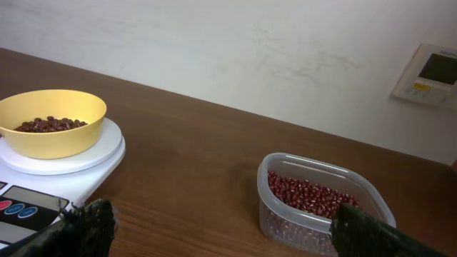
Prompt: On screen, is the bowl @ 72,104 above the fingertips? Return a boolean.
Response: True

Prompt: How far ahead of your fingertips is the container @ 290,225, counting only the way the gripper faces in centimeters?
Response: 12.0 cm

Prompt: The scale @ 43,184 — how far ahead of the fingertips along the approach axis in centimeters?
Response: 14.0 cm

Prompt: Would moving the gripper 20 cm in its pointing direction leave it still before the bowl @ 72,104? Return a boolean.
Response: True

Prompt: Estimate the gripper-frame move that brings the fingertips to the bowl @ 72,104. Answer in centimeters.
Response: Left: 23.1 cm, then down: 3.9 cm, then forward: 25.3 cm

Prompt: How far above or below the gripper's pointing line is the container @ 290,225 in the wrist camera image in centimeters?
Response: Down: 13.7 cm

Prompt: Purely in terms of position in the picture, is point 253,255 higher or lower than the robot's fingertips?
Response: Lower

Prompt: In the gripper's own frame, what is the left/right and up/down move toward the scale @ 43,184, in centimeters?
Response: Left: 21.1 cm, then down: 9.8 cm

